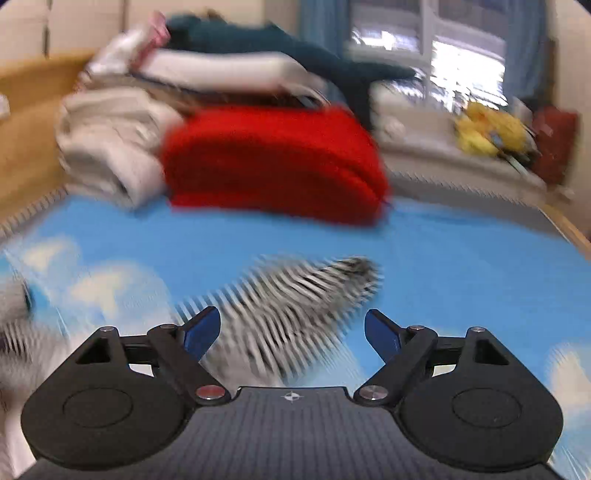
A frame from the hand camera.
> Depth of point (168, 341) from the viewer?
Roughly 81 millimeters from the viewpoint.
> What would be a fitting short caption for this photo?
Robot gripper over a bed
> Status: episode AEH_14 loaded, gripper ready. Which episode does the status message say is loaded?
AEH_14
> Please verify whether the lens is less than 1000 millimeters from point (177, 179).
yes
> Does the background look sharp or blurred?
Blurred
> Which one is closer up, point (458, 388) or the garment at (295, 299)?
point (458, 388)
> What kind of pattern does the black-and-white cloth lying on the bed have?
It has narrow black and white stripes.
